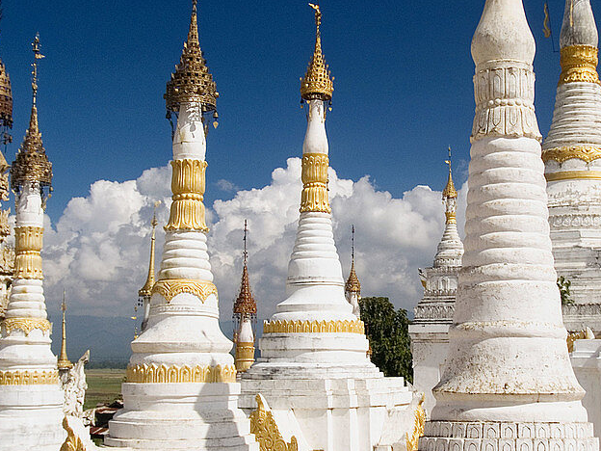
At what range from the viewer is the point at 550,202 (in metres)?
25.6

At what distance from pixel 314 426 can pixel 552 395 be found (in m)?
9.81

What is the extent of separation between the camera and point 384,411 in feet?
66.0

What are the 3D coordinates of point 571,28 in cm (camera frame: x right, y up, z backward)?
(780, 568, -2744)

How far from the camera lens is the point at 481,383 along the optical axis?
1014cm

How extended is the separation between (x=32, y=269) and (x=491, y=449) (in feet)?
42.2

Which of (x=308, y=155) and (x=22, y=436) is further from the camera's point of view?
(x=308, y=155)

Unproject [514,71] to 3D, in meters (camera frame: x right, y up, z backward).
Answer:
(2.51, 1.80, -11.21)

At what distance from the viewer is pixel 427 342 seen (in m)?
27.9

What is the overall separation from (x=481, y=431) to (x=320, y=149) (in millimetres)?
12497

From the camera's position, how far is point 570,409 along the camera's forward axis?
1017 centimetres

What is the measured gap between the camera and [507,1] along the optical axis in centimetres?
1138

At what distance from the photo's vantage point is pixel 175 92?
1523 cm

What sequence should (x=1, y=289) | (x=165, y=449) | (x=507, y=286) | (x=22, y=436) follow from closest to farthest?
(x=507, y=286), (x=165, y=449), (x=22, y=436), (x=1, y=289)

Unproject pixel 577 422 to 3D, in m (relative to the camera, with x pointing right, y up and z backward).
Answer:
(2.94, -2.09, -10.08)

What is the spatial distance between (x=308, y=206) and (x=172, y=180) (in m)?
6.88

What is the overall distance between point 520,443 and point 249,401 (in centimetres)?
1029

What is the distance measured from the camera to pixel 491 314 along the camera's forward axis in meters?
10.4

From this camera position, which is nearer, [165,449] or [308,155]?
[165,449]

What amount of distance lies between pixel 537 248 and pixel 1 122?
26009mm

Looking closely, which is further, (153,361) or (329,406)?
(329,406)

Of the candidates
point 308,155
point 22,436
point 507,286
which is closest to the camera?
point 507,286

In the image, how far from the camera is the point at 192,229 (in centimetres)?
1461
